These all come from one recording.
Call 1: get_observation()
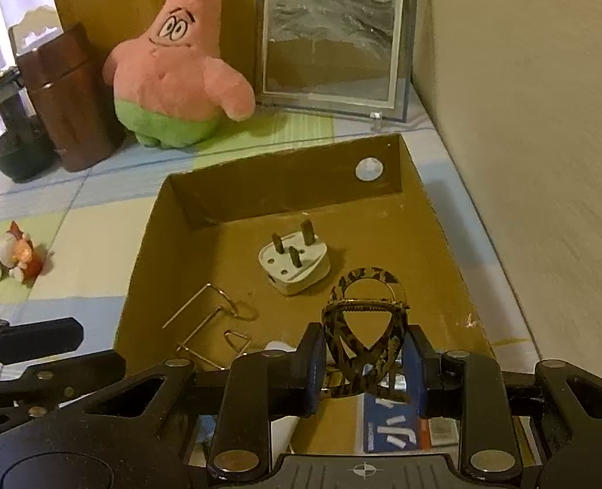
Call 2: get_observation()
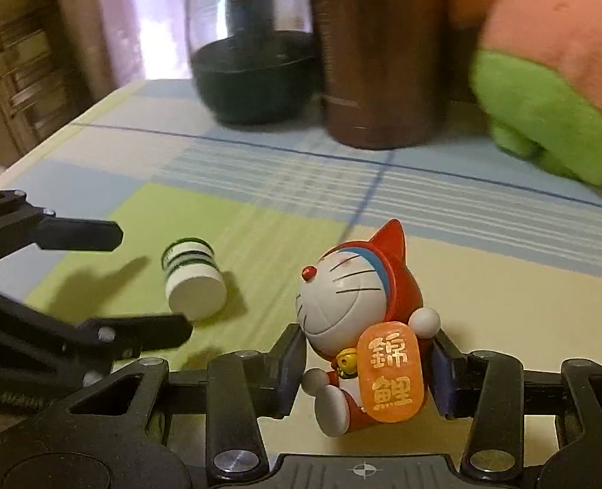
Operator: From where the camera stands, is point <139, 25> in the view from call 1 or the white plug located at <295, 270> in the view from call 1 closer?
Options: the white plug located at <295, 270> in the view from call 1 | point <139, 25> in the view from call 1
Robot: the white plug located at <295, 270> in the view from call 1
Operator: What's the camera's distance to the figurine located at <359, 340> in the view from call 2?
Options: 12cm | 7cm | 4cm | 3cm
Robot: 12cm
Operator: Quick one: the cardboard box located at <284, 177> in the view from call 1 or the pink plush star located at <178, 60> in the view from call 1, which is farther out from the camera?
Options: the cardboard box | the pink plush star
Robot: the pink plush star
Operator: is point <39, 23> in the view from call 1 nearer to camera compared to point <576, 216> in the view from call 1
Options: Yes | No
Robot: No
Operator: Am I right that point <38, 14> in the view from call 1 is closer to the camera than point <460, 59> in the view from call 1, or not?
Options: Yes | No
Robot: No
